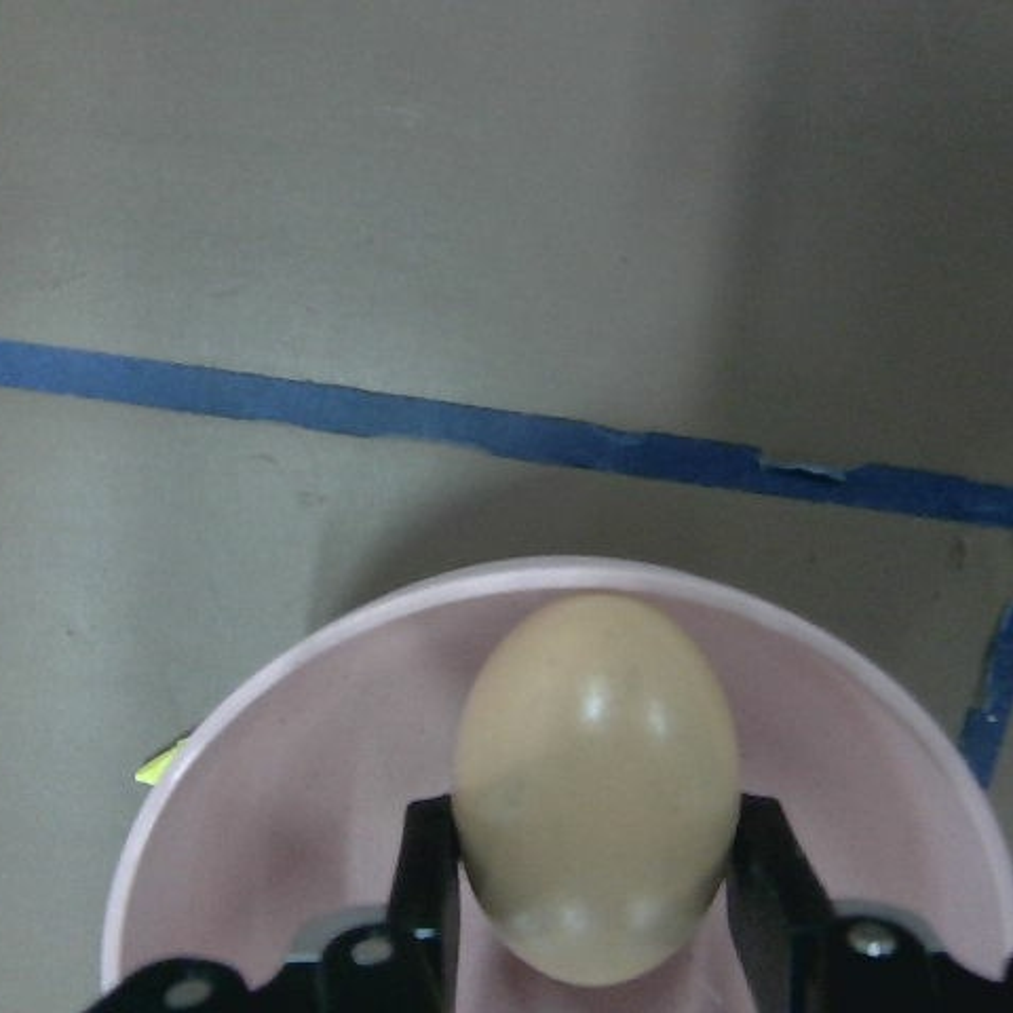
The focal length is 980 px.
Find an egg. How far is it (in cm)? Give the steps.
Position in the image: (596, 765)
Opposite edges: (454, 789), (737, 789)
Size in the image = 737 - 454 = 283 px
True size ≈ 4.2 cm
Depth = focal length · true size / size in the image = 980 · 4.2 / 283 = 14.5 cm
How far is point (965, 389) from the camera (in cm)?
20.5
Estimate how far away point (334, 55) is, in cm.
19.1
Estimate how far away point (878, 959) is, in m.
0.11
